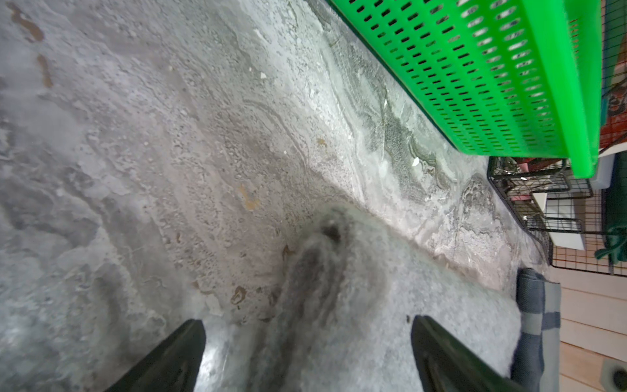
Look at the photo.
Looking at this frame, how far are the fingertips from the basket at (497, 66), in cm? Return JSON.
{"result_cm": 17}

